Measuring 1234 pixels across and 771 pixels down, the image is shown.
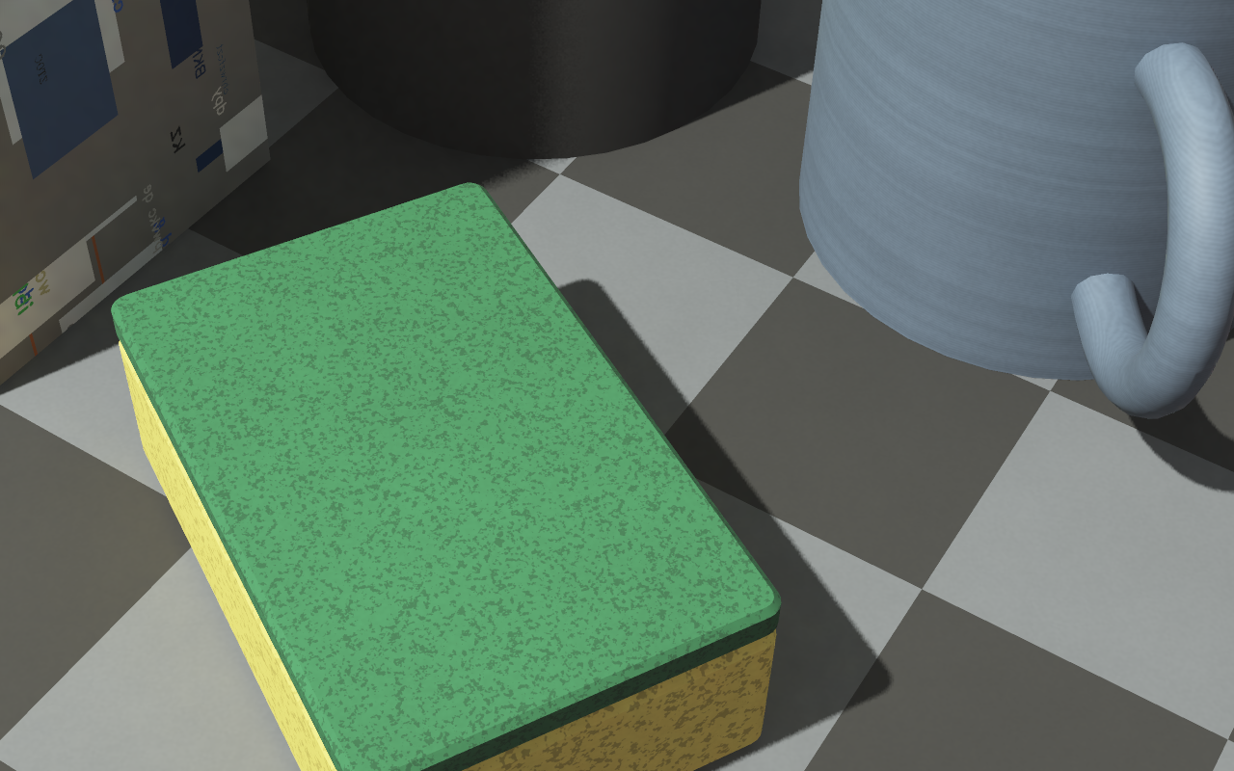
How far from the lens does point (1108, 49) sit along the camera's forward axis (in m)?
0.271

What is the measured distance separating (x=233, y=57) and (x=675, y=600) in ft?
0.444

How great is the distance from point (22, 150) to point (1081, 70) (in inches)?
6.13

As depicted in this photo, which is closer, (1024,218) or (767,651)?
(767,651)

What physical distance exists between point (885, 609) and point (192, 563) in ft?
0.338

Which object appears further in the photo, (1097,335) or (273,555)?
(1097,335)

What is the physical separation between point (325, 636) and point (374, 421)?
3.6 cm

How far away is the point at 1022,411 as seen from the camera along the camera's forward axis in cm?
31.5

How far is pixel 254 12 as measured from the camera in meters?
0.380

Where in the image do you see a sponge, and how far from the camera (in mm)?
(443,507), 256 mm

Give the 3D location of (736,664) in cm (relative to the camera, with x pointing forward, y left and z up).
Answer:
(25.1, -1.5, -3.6)

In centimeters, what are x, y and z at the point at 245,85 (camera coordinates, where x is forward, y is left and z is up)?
(33.3, 6.4, 5.1)

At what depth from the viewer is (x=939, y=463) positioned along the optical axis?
1.007 ft

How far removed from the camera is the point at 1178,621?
0.288m

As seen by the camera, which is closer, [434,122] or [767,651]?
[767,651]

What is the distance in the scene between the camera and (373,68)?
1.150ft

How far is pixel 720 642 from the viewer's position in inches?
9.65

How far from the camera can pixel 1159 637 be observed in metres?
0.285
